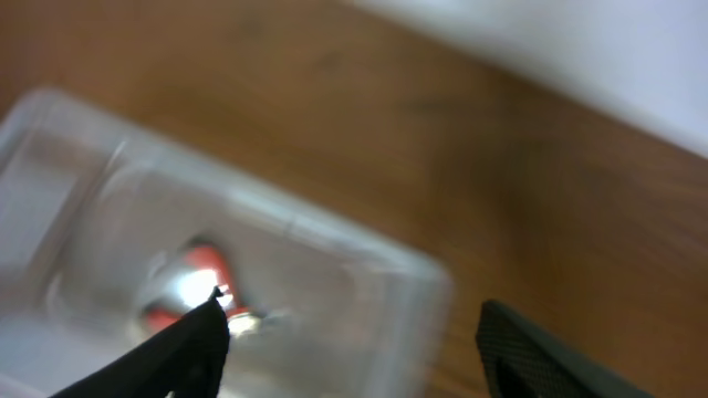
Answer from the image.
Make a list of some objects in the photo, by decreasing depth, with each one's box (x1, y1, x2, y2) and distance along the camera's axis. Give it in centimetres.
- clear plastic container: [0, 90, 449, 398], 33.3 cm
- red and silver object: [146, 240, 261, 337], 33.2 cm

